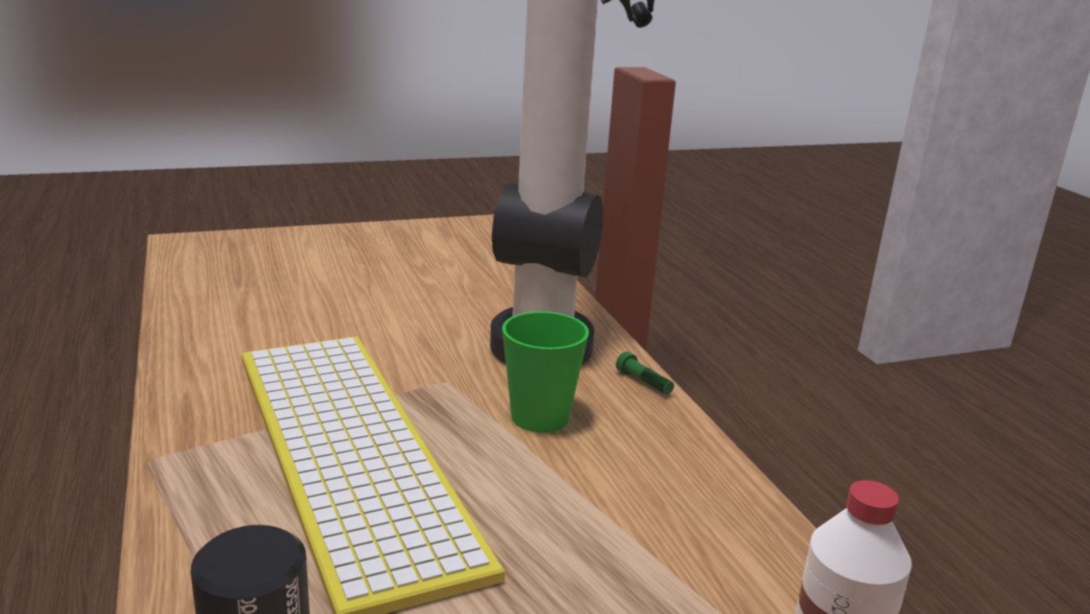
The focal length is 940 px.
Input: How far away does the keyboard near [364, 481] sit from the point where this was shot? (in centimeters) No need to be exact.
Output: 81
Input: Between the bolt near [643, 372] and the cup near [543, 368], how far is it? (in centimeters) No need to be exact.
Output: 17
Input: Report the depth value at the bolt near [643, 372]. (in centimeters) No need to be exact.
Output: 103
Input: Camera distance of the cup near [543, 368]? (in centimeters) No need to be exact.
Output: 89
